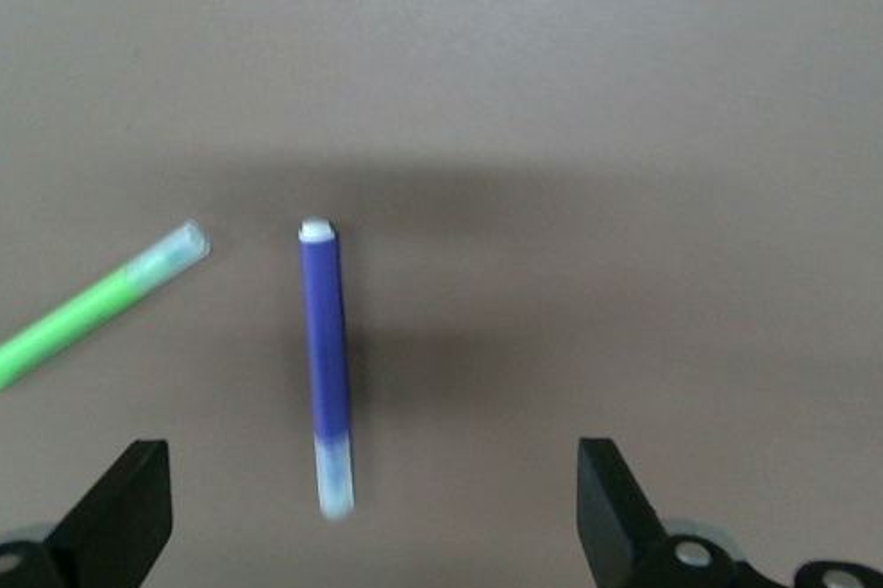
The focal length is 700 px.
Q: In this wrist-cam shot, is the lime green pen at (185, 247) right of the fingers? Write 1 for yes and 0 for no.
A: 0
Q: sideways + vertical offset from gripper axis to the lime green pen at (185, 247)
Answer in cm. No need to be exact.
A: Left by 9 cm and up by 3 cm.
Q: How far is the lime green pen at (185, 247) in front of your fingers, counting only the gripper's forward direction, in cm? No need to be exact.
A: 13 cm.
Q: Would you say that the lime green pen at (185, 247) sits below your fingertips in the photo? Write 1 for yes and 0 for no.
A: 0.
